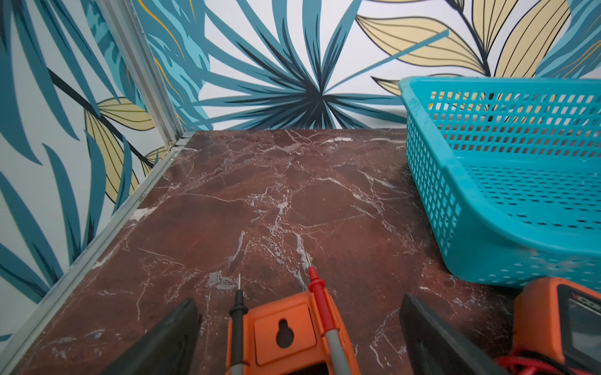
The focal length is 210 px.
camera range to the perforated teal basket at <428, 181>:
0.224 meters
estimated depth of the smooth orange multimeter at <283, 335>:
0.142 meters
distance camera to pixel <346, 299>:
0.190 meters
